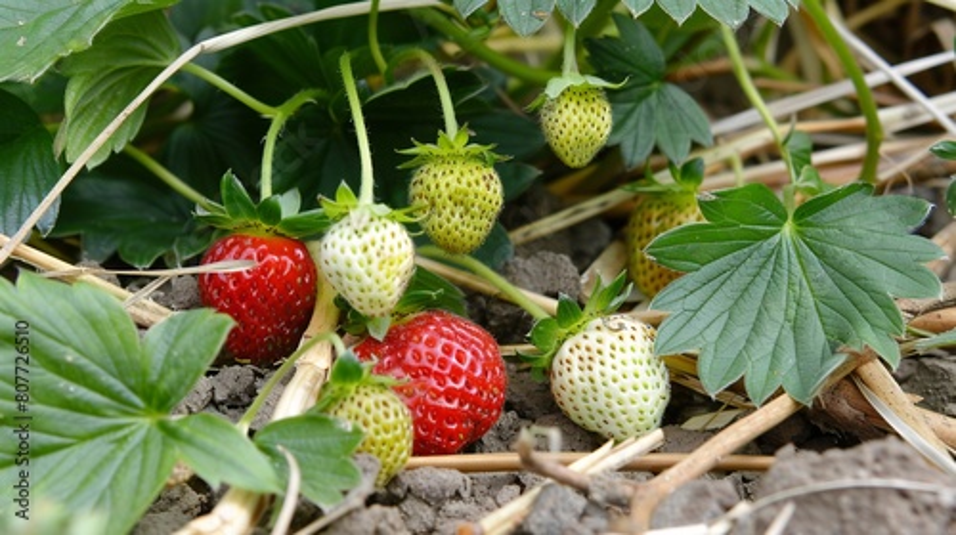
If you measured straight from the green leaf at pixel (790, 283) to point (226, 455) with a ruler, what would you get?
About 0.15 m apart.

what depth is the red strawberry at pixel (442, 377) at
The camera is 0.43 m from the red strawberry at pixel (442, 377).

Camera-to-green leaf at pixel (790, 283) range?
It's roughly 0.45 m from the lens.

Point (226, 455) vs point (607, 232), which is nearer the lens?
Point (226, 455) is closer to the camera.

What is the depth value of the twig at pixel (574, 455)?
0.44 m, roughly.

Tell me how far into the scene the green strawberry at pixel (603, 365) sits, measured from the camera.
I'd estimate 0.44 m.

I need to know: is point (398, 341) over 0.6 m from the camera?
no

Please report the distance between the lens and point (584, 321).
I'd estimate 0.45 m.

